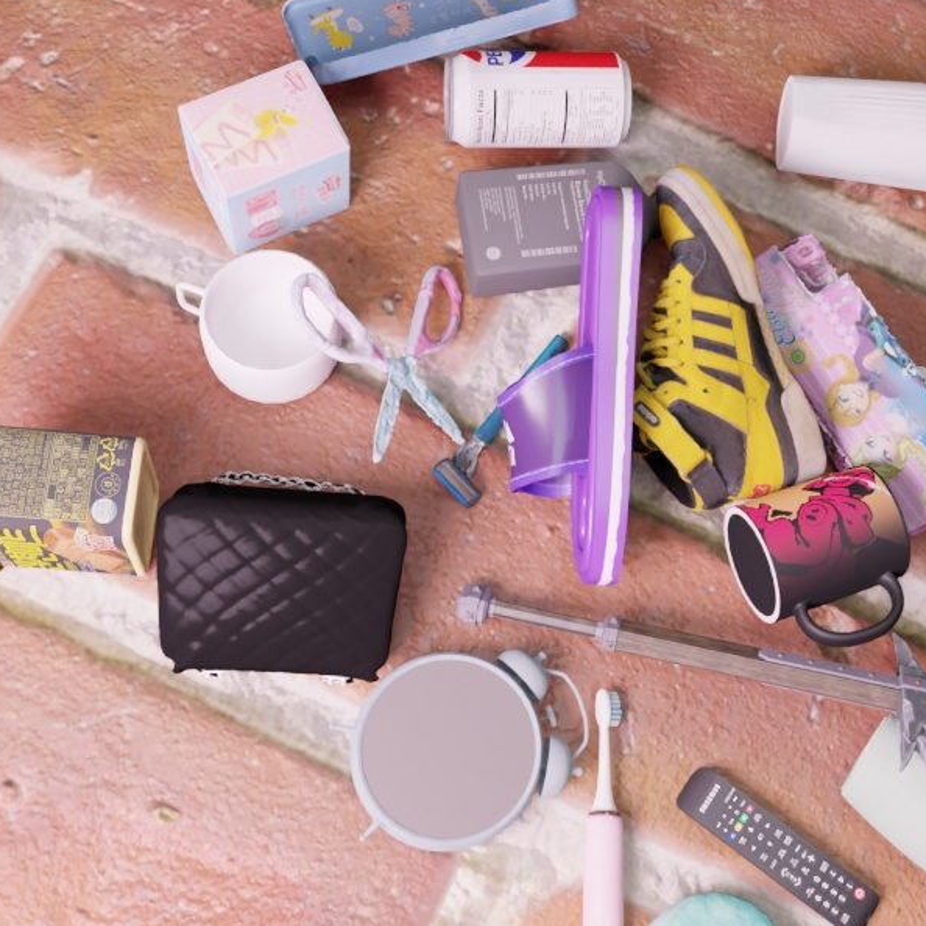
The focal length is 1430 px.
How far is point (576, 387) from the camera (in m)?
0.92
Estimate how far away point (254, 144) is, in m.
0.96
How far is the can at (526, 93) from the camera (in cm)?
106.0
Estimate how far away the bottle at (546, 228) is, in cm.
104.5
